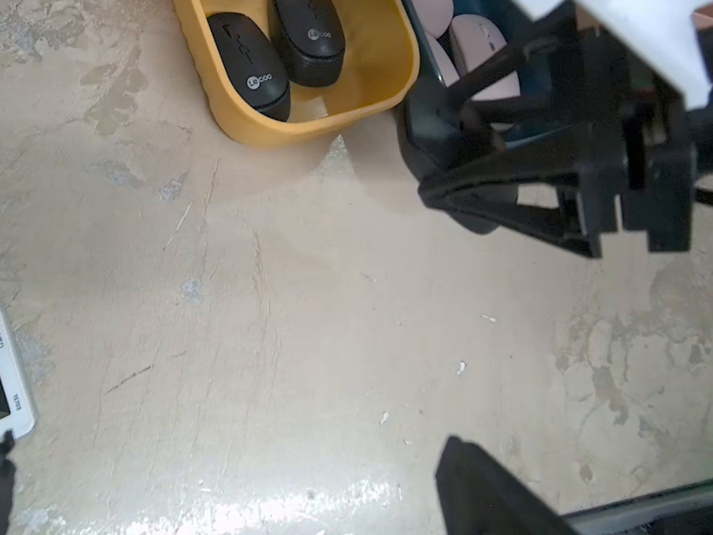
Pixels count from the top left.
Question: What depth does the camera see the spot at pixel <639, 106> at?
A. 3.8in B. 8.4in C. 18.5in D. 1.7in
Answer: B

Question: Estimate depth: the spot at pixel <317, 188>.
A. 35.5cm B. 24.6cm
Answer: A

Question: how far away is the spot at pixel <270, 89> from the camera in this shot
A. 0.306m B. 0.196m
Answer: A

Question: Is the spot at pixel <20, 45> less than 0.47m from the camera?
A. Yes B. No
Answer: A

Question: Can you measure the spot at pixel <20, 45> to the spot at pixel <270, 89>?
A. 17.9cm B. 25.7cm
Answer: A

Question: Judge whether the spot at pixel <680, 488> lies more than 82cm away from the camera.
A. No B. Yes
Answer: A

